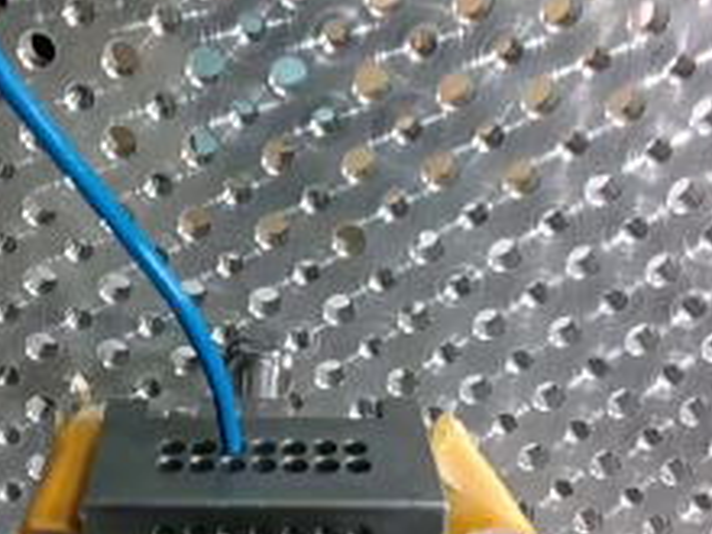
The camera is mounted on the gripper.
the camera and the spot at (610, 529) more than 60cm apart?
no

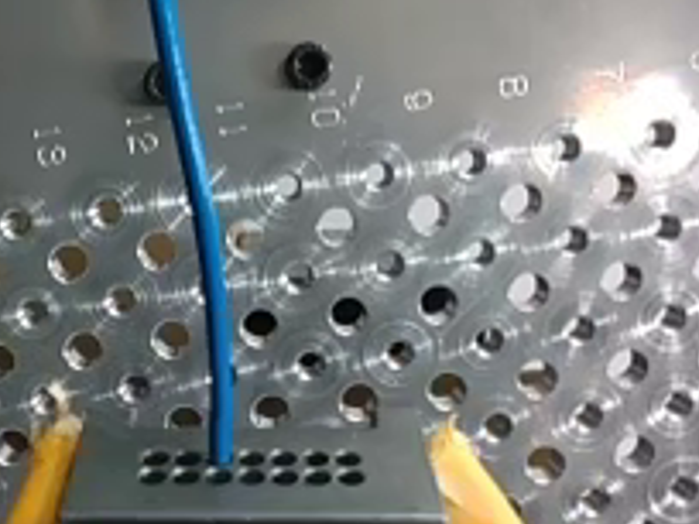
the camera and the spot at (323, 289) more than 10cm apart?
yes

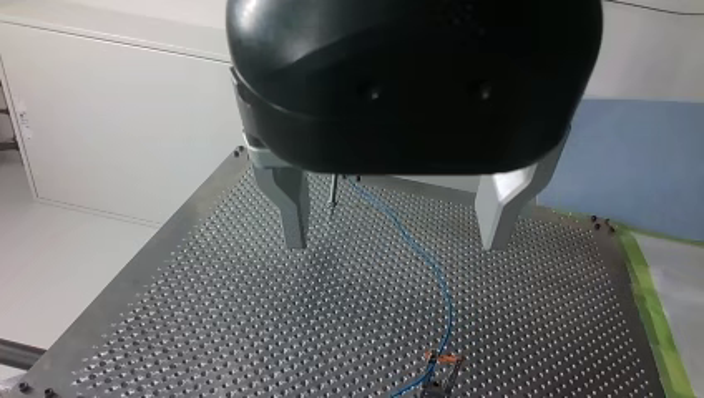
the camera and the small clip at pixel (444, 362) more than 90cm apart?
no

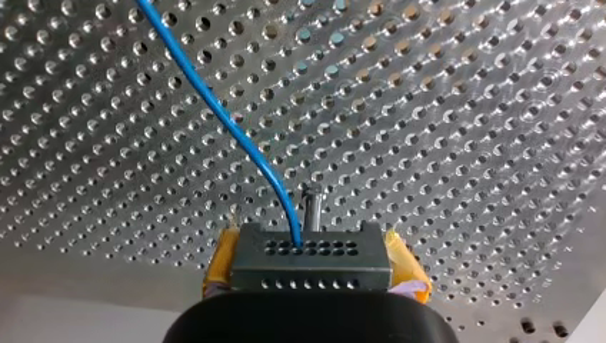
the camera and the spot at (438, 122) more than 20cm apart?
yes

